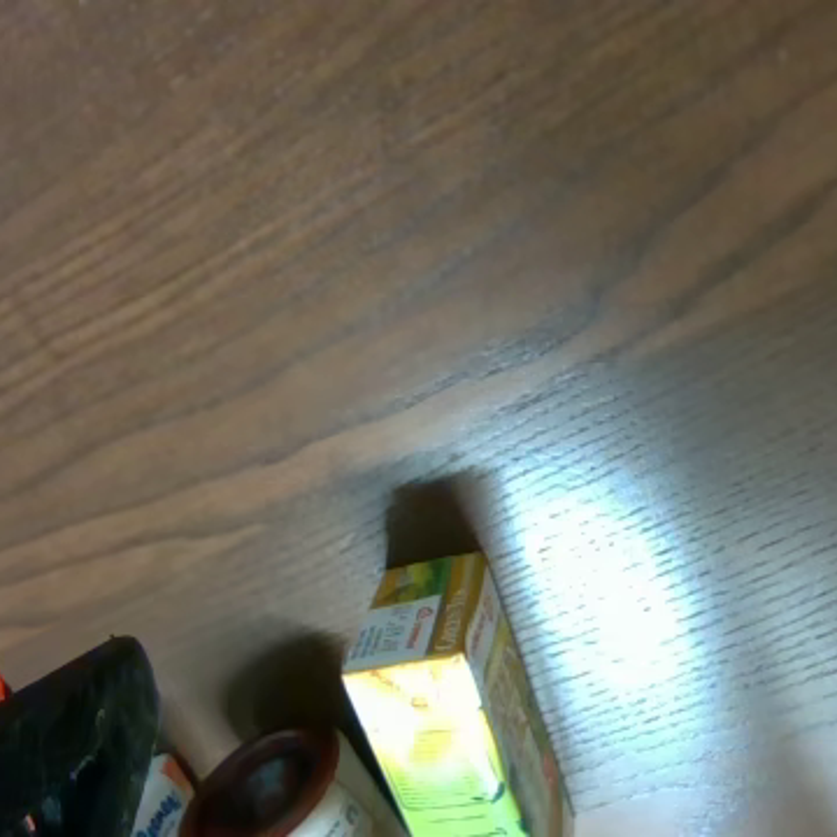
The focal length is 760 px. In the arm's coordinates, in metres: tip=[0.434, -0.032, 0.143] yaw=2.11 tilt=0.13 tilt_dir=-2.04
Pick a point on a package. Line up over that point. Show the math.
Package: pixel (435, 673)
Where the gripper would land: (553, 375)
Offset right in the picture ≈ -0.030 m
Offset up in the picture ≈ -0.075 m
Picture right, in the arm's axes = (cos(yaw), sin(yaw)) = (cos(2.11), sin(2.11)) = (-0.513, 0.858)
Picture up, in the arm's axes = (-sin(yaw), cos(yaw)) = (-0.858, -0.513)
Move = offset right × picture right + offset up × picture up = -0.030 × (-0.513, 0.858) + (-0.075) × (-0.858, -0.513) = (0.080, 0.013) m
New position = tip + move = (0.434, -0.032) + (0.080, 0.013) = (0.514, -0.019) m
Length of the move = √(0.080² + 0.013²) = 0.081 m
Lined up before moving (within 0.02 m)? 0.081 ≥ 0.02, so no
